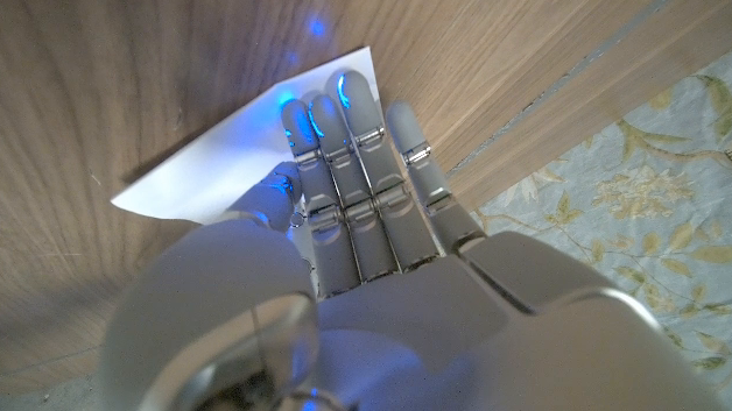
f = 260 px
* **point (330, 156) depth estimate:** 118 millimetres.
* **point (275, 120) depth from viewpoint:** 136 millimetres.
* **point (354, 33) range from camera:** 116 millimetres.
* **lens-to-point (544, 23) distance:** 159 millimetres.
* **point (107, 156) depth:** 118 millimetres.
* **point (72, 61)/point (452, 87) farther from lens:** Point (452, 87).
